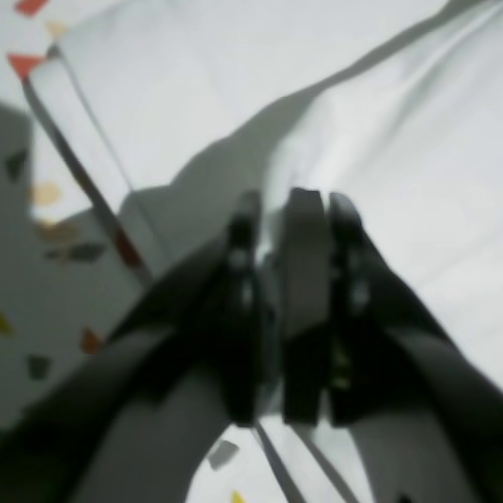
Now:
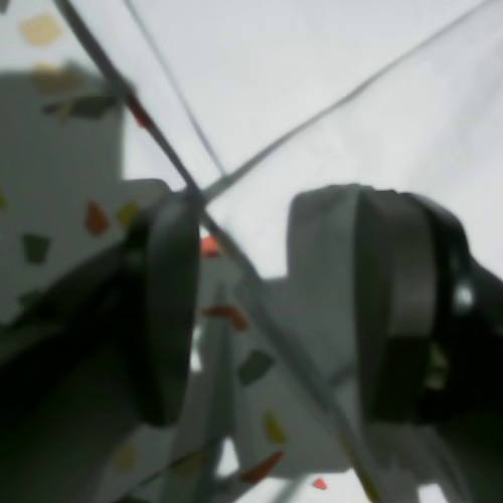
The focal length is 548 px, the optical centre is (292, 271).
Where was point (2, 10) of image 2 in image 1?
[13, 180]
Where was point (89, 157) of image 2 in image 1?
[84, 291]
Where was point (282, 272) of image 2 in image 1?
hidden
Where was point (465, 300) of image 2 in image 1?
on the gripper
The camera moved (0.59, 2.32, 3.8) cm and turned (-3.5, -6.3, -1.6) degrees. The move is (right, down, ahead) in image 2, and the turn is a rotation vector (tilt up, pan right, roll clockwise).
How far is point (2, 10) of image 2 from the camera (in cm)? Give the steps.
Same point in image 1: (13, 180)
Lens distortion: small
Corrected for the turn = (13, 180) rotated by (3.5, 6.3, 1.6) degrees = (85, 144)
Disparity in y = 144 − 10 = 134 px
Pixels from centre = 144 − 271 = -127 px
Depth = (focal length × move down − pixels from centre × move ahead) / disparity = (548 × 2.32 − (-127) × 3.8) / 134 = (1271.36 − (-482.6)) / 134 = 1753.96 / 134 = 13.1 cm
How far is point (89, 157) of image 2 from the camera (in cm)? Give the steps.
Same point in image 1: (84, 291)
Lens distortion: small
Corrected for the turn = (84, 291) rotated by (3.5, 6.3, 1.6) degrees = (150, 253)
Disparity in y = 253 − 157 = 96 px
Pixels from centre = 253 − 271 = -18 px
Depth = (focal length × move down − pixels from centre × move ahead) / disparity = (548 × 2.32 − (-18) × 3.8) / 96 = (1271.36 − (-68.4)) / 96 = 1339.76 / 96 = 14.0 cm
